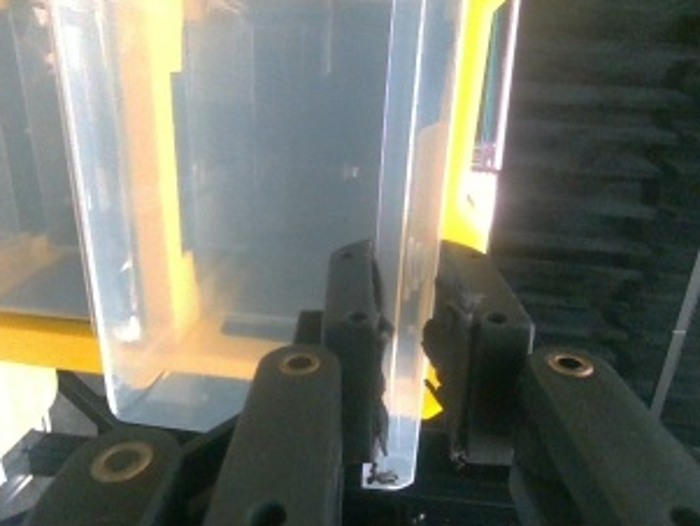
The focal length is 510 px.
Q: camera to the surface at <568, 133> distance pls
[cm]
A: The depth is 198.8 centimetres.
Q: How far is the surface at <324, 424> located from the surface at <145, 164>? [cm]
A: That's roughly 11.9 centimetres.
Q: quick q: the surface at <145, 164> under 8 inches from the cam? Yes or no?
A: yes
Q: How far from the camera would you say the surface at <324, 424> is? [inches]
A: Around 2.4 inches.
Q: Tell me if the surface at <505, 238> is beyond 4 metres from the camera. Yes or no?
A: no
